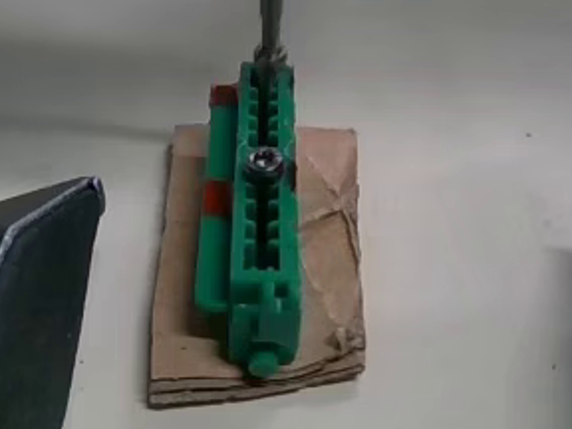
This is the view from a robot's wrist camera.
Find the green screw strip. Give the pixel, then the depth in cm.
(255, 219), 10 centimetres
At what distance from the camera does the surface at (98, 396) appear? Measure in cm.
about 10 centimetres
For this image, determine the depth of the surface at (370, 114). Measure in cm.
about 14 centimetres
